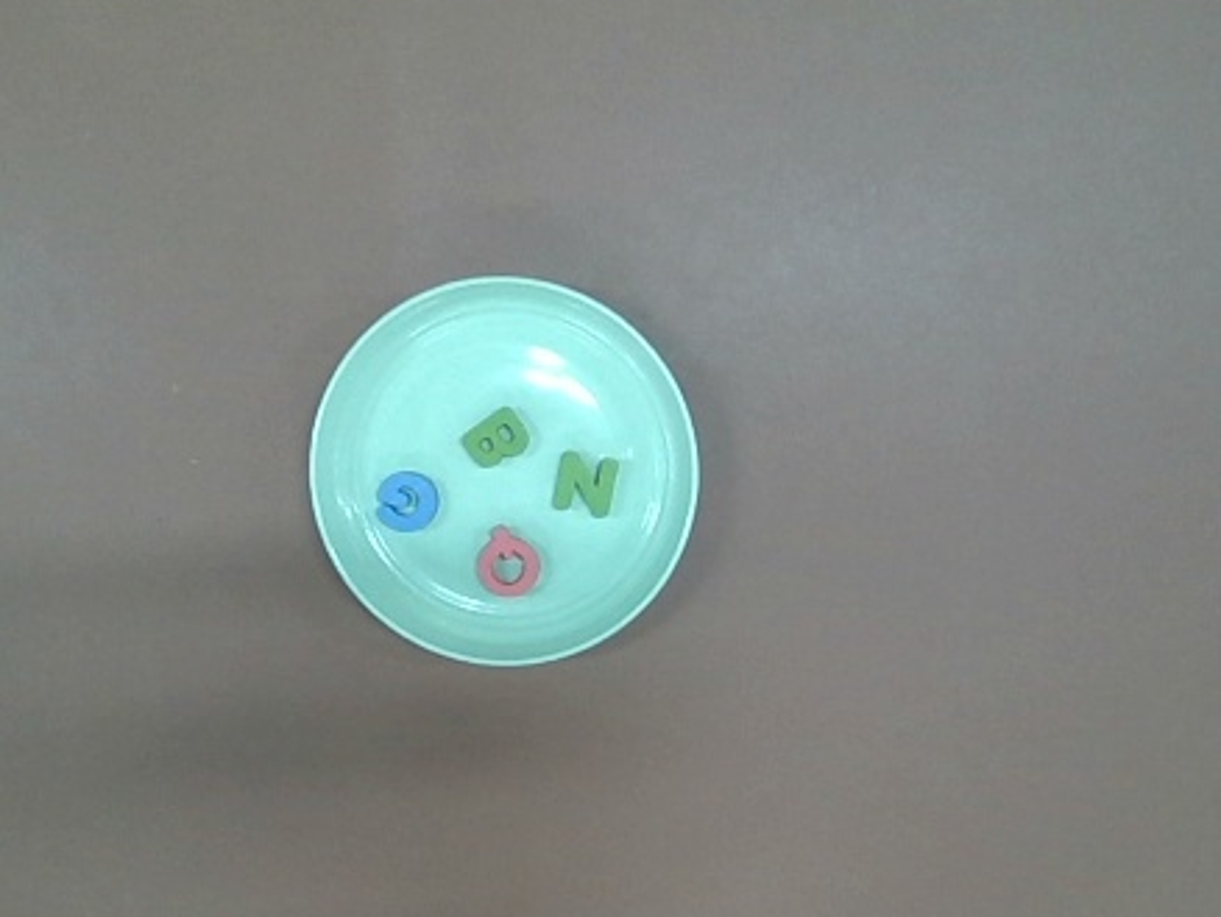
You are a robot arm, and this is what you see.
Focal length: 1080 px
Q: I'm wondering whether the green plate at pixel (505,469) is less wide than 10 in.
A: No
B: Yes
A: B
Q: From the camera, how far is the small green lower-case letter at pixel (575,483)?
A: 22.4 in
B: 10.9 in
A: A
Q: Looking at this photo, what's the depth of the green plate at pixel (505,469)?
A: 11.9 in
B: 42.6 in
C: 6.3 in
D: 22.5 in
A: D
